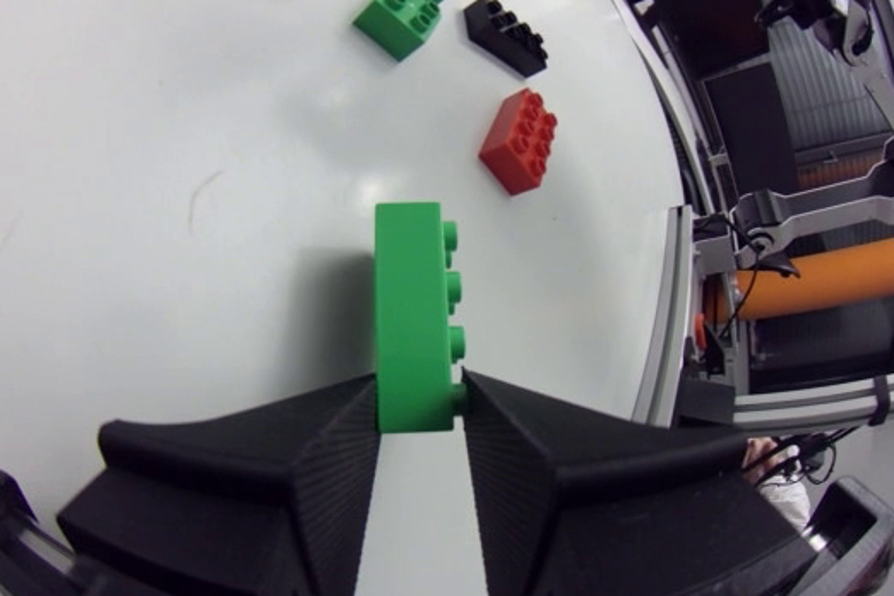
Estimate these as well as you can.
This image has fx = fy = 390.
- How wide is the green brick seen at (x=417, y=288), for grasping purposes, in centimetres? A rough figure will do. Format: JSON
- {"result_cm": 2}
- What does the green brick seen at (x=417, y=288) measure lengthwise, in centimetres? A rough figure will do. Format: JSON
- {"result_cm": 7}
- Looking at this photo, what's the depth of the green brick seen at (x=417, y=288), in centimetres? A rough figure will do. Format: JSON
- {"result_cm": 11}
